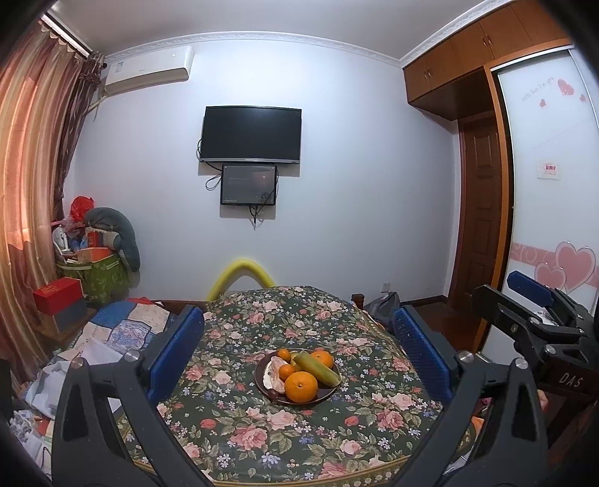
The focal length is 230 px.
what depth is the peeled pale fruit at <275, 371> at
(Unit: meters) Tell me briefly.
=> Around 0.46 metres.
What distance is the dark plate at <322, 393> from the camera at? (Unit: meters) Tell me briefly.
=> The dark plate at <322, 393> sits about 0.41 metres away.
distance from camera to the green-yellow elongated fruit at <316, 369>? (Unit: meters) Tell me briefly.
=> The camera is 0.44 metres from the green-yellow elongated fruit at <316, 369>.
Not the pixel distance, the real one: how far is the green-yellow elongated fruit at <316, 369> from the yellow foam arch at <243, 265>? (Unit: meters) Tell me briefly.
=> About 1.33 metres apart.
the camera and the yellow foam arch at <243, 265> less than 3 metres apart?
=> Yes.
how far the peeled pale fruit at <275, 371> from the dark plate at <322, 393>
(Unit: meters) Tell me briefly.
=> roughly 0.12 metres
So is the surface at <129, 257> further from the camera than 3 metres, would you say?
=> No.
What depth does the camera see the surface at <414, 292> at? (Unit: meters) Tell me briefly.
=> Looks like 2.13 metres.
